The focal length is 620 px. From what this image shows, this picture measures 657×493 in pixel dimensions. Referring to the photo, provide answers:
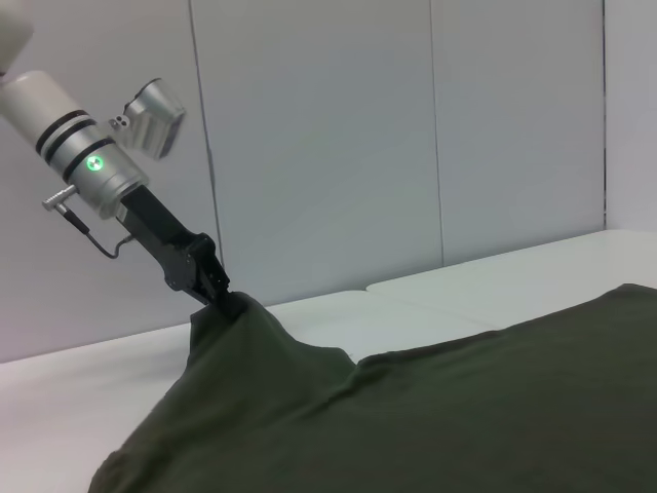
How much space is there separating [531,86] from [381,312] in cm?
54.8

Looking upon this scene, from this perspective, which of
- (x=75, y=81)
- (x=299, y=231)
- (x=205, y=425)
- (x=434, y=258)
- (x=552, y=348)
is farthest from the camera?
(x=434, y=258)

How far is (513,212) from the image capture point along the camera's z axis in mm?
1112

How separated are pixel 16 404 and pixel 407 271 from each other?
601mm

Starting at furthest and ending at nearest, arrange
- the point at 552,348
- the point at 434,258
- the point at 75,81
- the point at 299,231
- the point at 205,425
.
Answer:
the point at 434,258 > the point at 299,231 > the point at 75,81 > the point at 552,348 > the point at 205,425

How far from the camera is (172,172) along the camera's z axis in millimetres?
808

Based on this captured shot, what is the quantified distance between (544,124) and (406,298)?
477 millimetres

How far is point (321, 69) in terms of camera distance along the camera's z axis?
0.897 m

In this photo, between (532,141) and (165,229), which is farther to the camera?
(532,141)

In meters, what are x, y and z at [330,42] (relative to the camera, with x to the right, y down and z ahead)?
(-0.006, -0.296, 0.898)

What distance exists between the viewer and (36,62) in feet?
2.352

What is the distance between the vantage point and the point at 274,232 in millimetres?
887

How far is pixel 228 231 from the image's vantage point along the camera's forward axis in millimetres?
852

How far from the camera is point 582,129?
1.157 m

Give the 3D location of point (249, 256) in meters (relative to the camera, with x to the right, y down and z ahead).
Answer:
(-0.118, 0.011, 0.871)

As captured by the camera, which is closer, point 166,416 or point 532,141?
point 166,416

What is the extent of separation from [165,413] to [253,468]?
0.127 m

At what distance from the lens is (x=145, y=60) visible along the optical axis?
775mm

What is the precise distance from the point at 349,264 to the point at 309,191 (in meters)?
0.132

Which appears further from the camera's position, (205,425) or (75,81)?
(75,81)

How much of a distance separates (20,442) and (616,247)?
924 millimetres

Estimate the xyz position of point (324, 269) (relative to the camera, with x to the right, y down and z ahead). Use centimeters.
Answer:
(-1.4, 3.2, 93.4)

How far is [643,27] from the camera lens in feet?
3.534
